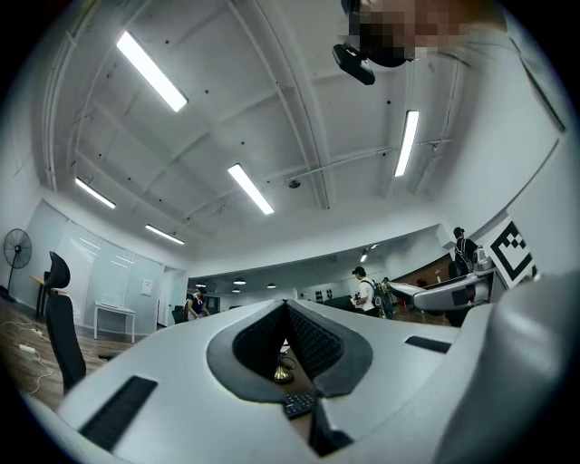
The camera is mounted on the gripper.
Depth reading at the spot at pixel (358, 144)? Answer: The camera is 2.22 m from the spot at pixel (358, 144).
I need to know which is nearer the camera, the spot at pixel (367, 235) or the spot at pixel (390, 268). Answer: The nearer one is the spot at pixel (367, 235).
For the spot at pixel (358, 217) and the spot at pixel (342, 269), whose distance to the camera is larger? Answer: It's the spot at pixel (342, 269).
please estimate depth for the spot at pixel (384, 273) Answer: Estimated at 4.79 m.
